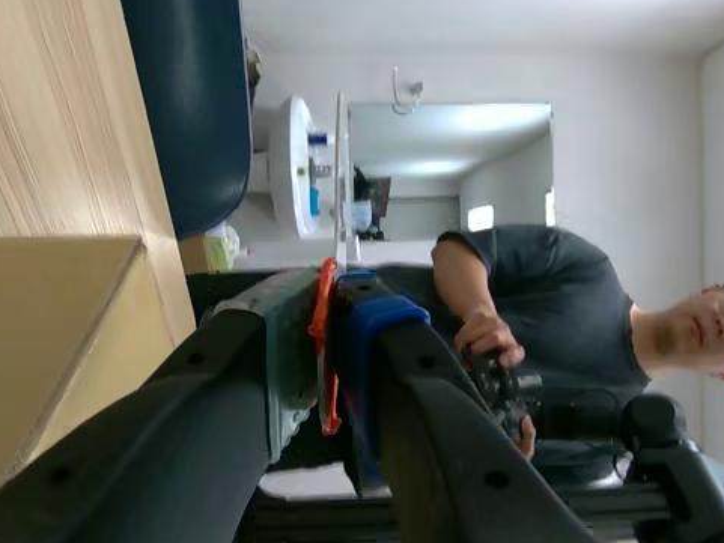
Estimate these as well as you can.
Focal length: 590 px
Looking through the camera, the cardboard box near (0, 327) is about 16.1cm away.
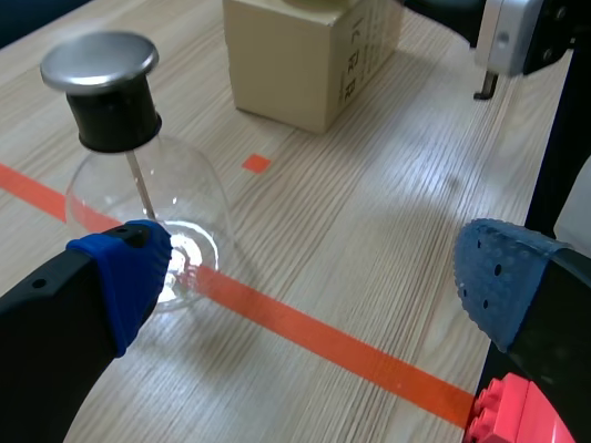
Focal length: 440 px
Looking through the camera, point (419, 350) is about 25.2cm away.
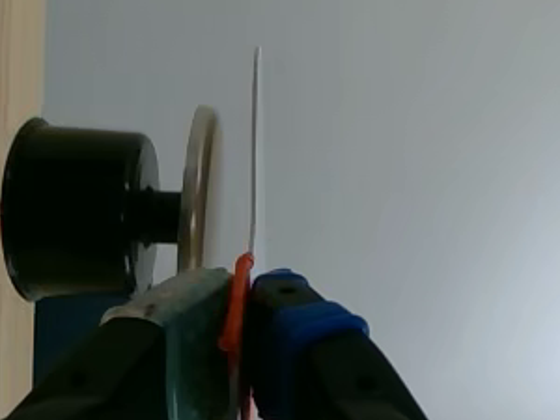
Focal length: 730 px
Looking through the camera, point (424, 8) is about 112.6cm away.
